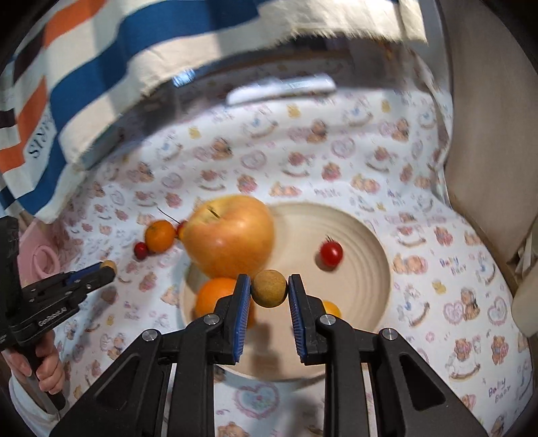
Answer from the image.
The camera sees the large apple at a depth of 15.4 centimetres.
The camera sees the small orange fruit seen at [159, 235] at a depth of 25.4 centimetres.
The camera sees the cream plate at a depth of 17.1 centimetres.
